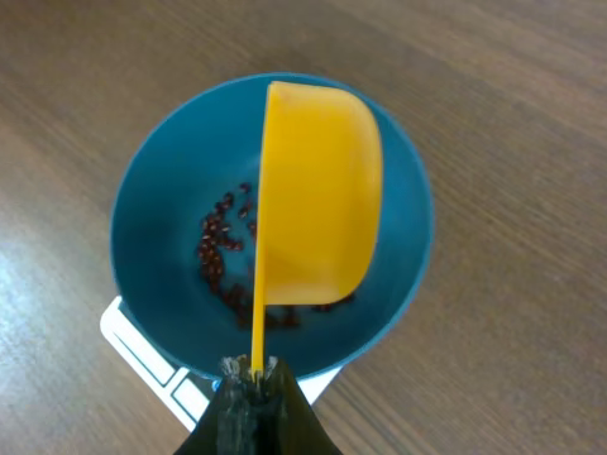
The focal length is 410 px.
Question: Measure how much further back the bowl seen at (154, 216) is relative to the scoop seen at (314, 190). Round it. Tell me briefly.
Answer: 14 cm farther.

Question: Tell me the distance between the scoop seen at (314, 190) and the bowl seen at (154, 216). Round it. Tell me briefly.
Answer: Best guess: 17 cm.

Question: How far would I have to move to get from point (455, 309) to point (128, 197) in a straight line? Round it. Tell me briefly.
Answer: ~22 cm

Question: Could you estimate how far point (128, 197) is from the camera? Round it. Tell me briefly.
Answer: 23 cm or so.

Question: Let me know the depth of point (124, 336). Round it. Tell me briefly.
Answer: Approximately 28 cm.

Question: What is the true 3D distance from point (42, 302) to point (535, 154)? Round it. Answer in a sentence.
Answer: They're about 40 cm apart.

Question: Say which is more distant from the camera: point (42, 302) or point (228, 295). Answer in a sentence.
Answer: Point (42, 302) is the farther one.

